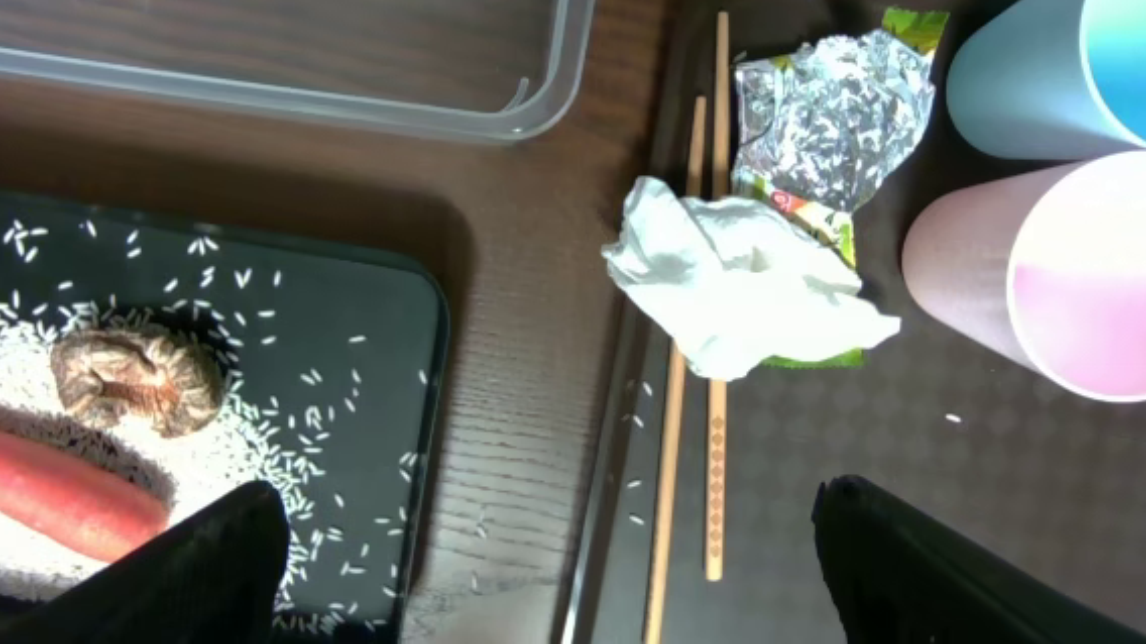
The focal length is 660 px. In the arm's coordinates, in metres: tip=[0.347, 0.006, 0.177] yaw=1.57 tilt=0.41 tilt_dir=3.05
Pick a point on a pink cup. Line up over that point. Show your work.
Pink cup: at (1064, 289)
Going straight down, the gripper lands at: (533, 340)
Error right in the picture ≈ 0.187 m
Error up in the picture ≈ 0.027 m
Picture right, in the arm's axes = (cos(yaw), sin(yaw)) = (cos(1.57), sin(1.57)) = (0.001, 1.000)
Picture up, in the arm's axes = (-sin(yaw), cos(yaw)) = (-1.000, 0.001)
Move = error right · picture right + error up · picture up = 0.187 · (0.001, 1.000) + 0.027 · (-1.000, 0.001) = (-0.027, 0.187) m
Goal = tip + move = (0.347, 0.006) + (-0.027, 0.187) = (0.320, 0.193) m
Length of the move = √((-0.027)² + 0.187²) = 0.189 m
Lined up to begin with (within 0.02 m)? 0.189 ≥ 0.02, so no
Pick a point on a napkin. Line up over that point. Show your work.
Napkin: at (743, 289)
Going straight down, the gripper lands at: (533, 340)
Error right in the picture ≈ 0.077 m
Error up in the picture ≈ 0.025 m
Picture right, in the arm's axes = (cos(yaw), sin(yaw)) = (cos(1.57), sin(1.57)) = (0.001, 1.000)
Picture up, in the arm's axes = (-sin(yaw), cos(yaw)) = (-1.000, 0.001)
Move = error right · picture right + error up · picture up = 0.077 · (0.001, 1.000) + 0.025 · (-1.000, 0.001) = (-0.025, 0.077) m
Goal = tip + move = (0.347, 0.006) + (-0.025, 0.077) = (0.322, 0.083) m
Length of the move = √((-0.025)² + 0.077²) = 0.081 m
Lined up to begin with (within 0.02 m)? 0.081 ≥ 0.02, so no
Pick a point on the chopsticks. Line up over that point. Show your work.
Chopsticks: at (715, 443)
Going straight down, the gripper lands at: (533, 340)
Error right in the picture ≈ 0.077 m
Error up in the picture ≈ -0.042 m
Picture right, in the arm's axes = (cos(yaw), sin(yaw)) = (cos(1.57), sin(1.57)) = (0.001, 1.000)
Picture up, in the arm's axes = (-sin(yaw), cos(yaw)) = (-1.000, 0.001)
Move = error right · picture right + error up · picture up = 0.077 · (0.001, 1.000) + (-0.042) · (-1.000, 0.001) = (0.042, 0.077) m
Goal = tip + move = (0.347, 0.006) + (0.042, 0.077) = (0.389, 0.083) m
Length of the move = √(0.042² + 0.077²) = 0.088 m
Lined up to begin with (within 0.02 m)? 0.088 ≥ 0.02, so no
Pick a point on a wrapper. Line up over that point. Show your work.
Wrapper: at (832, 112)
Going straight down, the gripper lands at: (533, 340)
Error right in the picture ≈ 0.112 m
Error up in the picture ≈ 0.093 m
Picture right, in the arm's axes = (cos(yaw), sin(yaw)) = (cos(1.57), sin(1.57)) = (0.001, 1.000)
Picture up, in the arm's axes = (-sin(yaw), cos(yaw)) = (-1.000, 0.001)
Move = error right · picture right + error up · picture up = 0.112 · (0.001, 1.000) + 0.093 · (-1.000, 0.001) = (-0.093, 0.112) m
Goal = tip + move = (0.347, 0.006) + (-0.093, 0.112) = (0.254, 0.118) m
Length of the move = √((-0.093)² + 0.112²) = 0.146 m
Lined up to begin with (within 0.02 m)? 0.146 ≥ 0.02, so no
